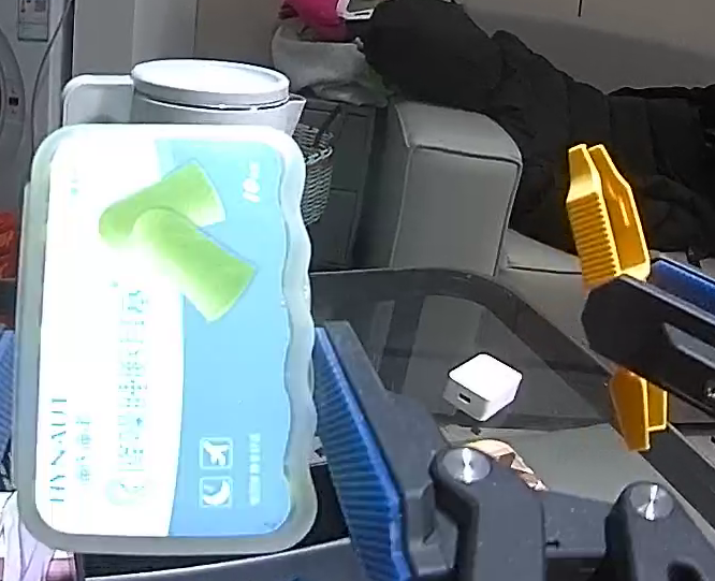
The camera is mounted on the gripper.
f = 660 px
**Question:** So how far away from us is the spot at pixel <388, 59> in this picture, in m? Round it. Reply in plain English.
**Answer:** The camera sees the spot at pixel <388, 59> at a depth of 1.20 metres.

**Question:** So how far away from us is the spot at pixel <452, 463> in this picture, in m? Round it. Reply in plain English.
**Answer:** The camera sees the spot at pixel <452, 463> at a depth of 0.09 metres.

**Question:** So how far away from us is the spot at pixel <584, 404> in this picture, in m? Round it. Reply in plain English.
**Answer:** The camera sees the spot at pixel <584, 404> at a depth of 0.57 metres.

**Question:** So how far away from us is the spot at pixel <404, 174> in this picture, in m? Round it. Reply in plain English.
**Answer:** The camera sees the spot at pixel <404, 174> at a depth of 1.02 metres.

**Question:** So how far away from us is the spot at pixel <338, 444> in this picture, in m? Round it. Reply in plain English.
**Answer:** The camera sees the spot at pixel <338, 444> at a depth of 0.11 metres.

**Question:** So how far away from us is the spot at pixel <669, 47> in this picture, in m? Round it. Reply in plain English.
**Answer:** The camera sees the spot at pixel <669, 47> at a depth of 1.65 metres.

